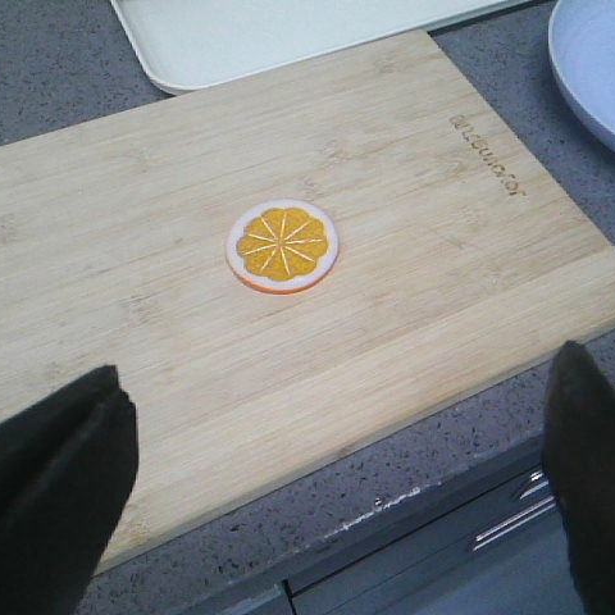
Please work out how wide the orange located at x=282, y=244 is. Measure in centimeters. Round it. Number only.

6

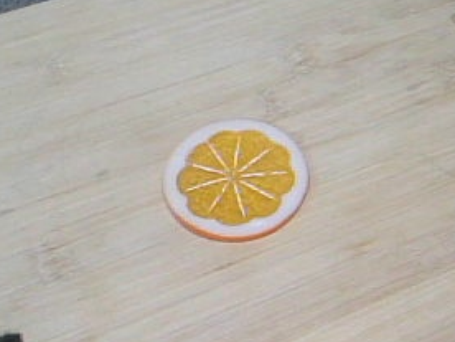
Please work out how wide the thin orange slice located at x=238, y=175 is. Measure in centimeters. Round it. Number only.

6

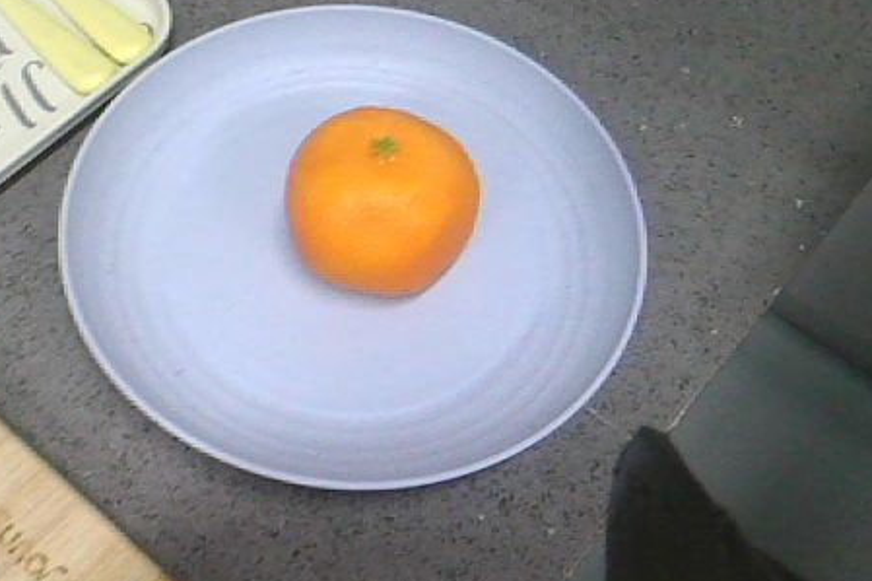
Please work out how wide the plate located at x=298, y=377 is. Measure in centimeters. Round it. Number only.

22

